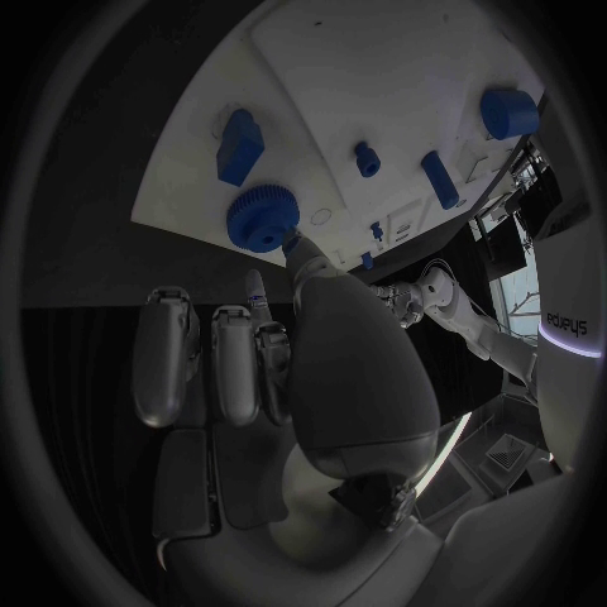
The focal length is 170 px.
Prompt: I want to know how far the gear near (266, 219) is from the camera. Round it.
Response: 12 centimetres

Prompt: Could you figure out which of the blue block near (242, 144) and the point at (415, 158) is farther away?
Response: The point at (415, 158)

Prompt: What's the camera depth reading for the point at (374, 120)? Round it.
Response: 7 centimetres

